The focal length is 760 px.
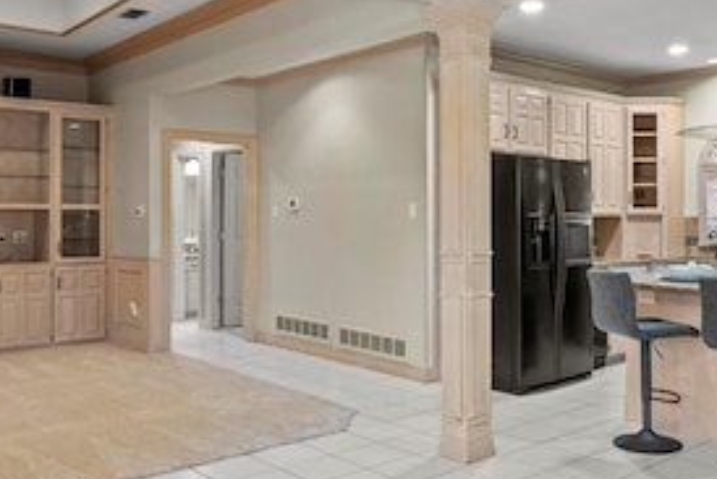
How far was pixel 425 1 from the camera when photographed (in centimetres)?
399

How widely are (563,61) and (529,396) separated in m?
3.27

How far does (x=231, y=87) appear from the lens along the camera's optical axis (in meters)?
7.84

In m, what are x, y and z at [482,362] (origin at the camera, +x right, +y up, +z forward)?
(0.69, -0.66, 4.06)

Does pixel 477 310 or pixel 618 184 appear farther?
pixel 618 184

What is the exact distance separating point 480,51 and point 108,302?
5518 mm

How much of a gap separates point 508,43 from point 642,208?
2.16 m

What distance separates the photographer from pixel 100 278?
8190 millimetres

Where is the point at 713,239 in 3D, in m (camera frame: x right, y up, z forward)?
(3.42, 0.00, 6.95)

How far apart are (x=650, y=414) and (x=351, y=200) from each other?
3291 mm

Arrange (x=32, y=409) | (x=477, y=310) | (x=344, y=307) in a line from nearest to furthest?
(x=477, y=310) → (x=32, y=409) → (x=344, y=307)

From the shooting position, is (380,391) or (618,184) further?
(618,184)

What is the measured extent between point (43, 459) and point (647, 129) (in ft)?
18.9

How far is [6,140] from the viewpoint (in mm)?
7874

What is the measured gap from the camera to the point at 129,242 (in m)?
7.91

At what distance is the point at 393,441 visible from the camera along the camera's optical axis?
4.49 m

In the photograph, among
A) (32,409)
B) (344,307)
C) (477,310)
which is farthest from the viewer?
(344,307)

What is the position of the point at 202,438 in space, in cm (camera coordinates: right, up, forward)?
(-88, -116, 459)

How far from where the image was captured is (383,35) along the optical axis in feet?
14.5

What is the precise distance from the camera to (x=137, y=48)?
24.4 feet

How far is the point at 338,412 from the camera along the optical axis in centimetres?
511

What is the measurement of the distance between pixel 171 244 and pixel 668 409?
203 inches
